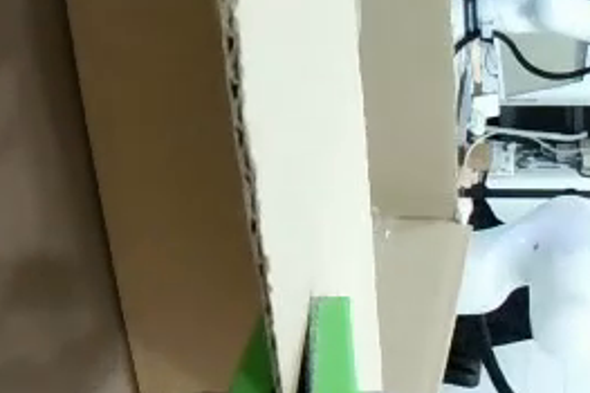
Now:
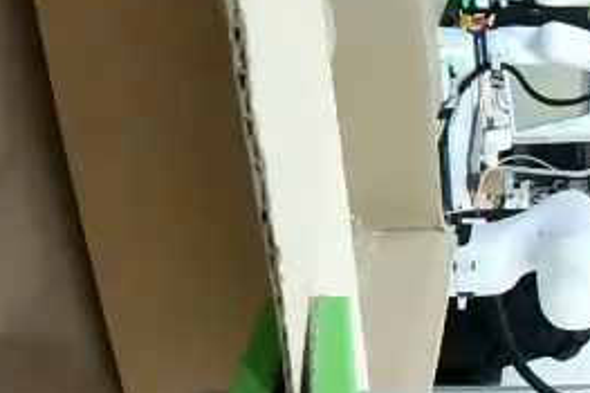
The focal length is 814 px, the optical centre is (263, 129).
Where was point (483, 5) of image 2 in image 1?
out of view
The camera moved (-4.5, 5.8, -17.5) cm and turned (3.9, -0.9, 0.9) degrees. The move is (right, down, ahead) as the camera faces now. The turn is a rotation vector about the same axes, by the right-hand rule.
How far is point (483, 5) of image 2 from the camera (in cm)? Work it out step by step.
In image 1: out of view, so can't triangulate
Estimated depth: about 283.6 cm
